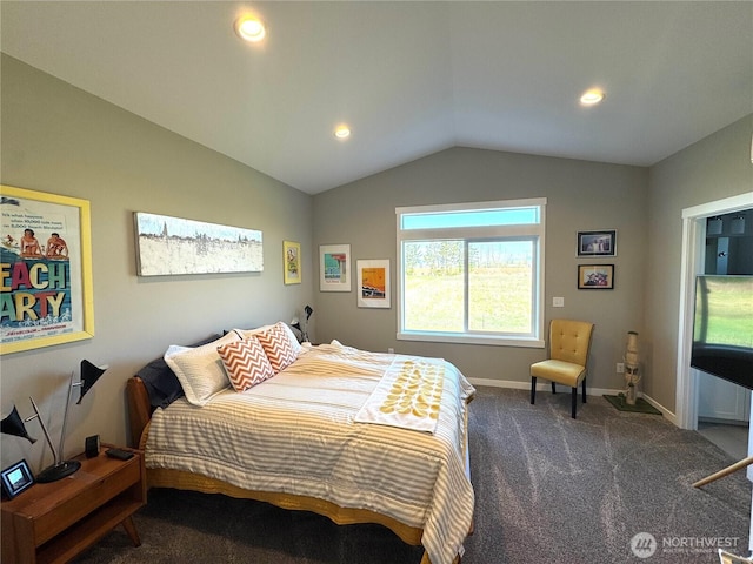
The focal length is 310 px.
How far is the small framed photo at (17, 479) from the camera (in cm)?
146.5
